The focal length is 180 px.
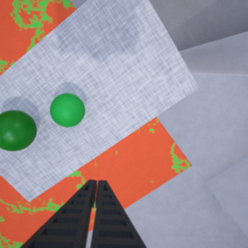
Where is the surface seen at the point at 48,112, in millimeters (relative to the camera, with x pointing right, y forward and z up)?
(-134, 306, 20)

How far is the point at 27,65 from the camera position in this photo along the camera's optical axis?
0.923 feet

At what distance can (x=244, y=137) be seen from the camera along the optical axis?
1.315m

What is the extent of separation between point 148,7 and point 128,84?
0.117 m

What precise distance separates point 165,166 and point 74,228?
29.3 centimetres

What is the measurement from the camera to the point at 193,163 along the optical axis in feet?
4.430

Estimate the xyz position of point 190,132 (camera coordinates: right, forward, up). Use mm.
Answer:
(460, 1278, -61)

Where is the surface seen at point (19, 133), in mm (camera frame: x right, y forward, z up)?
(-155, 252, -14)

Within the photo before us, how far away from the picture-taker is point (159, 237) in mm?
1542

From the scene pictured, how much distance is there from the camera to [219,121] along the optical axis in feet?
4.161

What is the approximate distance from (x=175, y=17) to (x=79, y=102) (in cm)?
66.6

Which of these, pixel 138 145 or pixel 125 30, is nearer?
pixel 125 30

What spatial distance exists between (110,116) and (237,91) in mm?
1197

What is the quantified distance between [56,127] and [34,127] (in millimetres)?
44

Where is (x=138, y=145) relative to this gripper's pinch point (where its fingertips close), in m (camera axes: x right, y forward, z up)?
(0.045, 0.211, 0.001)

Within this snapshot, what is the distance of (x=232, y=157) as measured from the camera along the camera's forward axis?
1.357 metres

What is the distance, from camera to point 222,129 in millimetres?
1287

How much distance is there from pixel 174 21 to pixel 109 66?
0.624 metres

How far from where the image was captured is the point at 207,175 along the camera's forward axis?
1.389 metres

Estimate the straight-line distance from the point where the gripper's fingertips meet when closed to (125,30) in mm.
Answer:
244

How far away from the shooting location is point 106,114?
1.030ft
